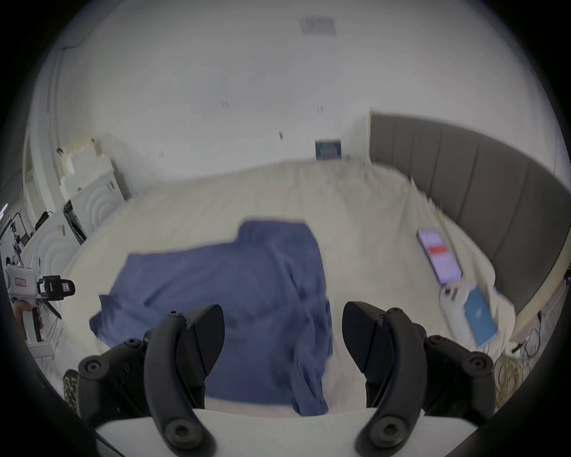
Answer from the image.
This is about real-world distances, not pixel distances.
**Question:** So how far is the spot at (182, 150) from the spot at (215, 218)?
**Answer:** Around 906 millimetres, point to point.

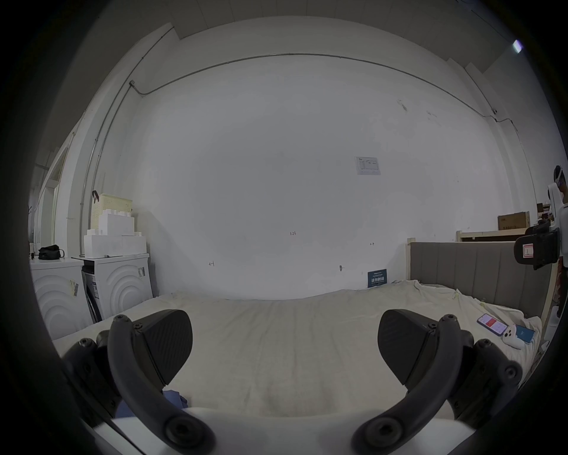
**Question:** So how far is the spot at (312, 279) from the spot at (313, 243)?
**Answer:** Around 262 millimetres, point to point.

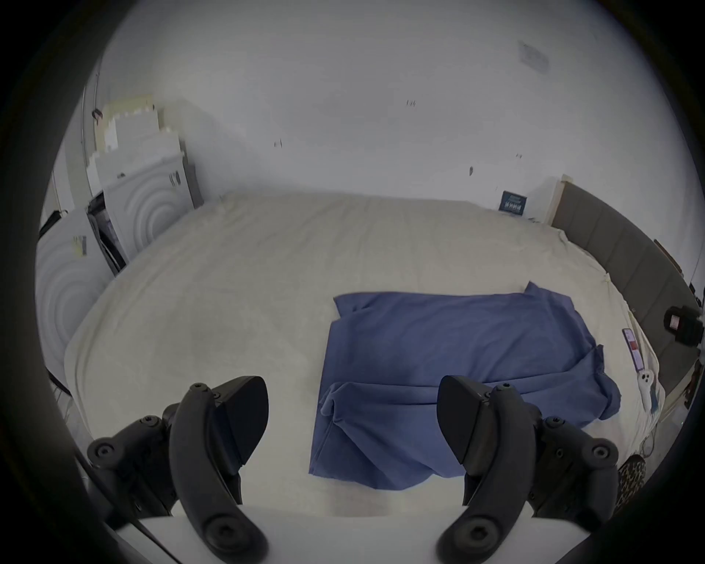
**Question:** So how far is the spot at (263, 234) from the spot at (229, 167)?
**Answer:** Around 761 millimetres, point to point.

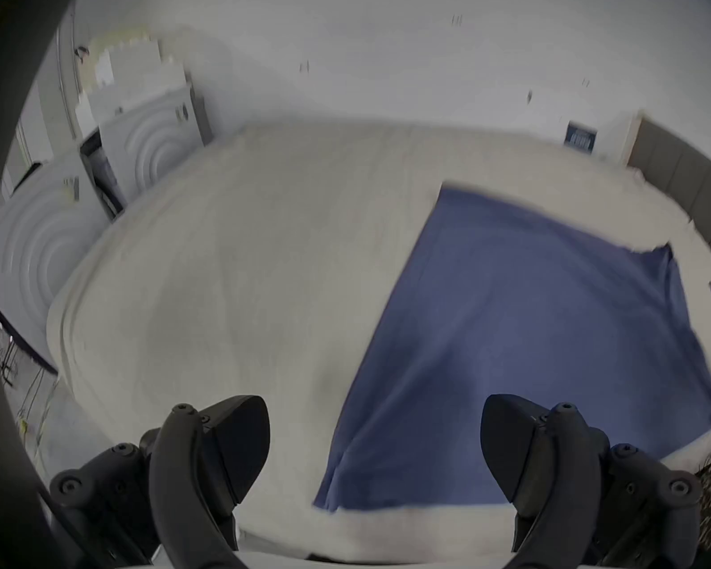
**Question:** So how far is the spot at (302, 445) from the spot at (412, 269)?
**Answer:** Around 229 millimetres, point to point.

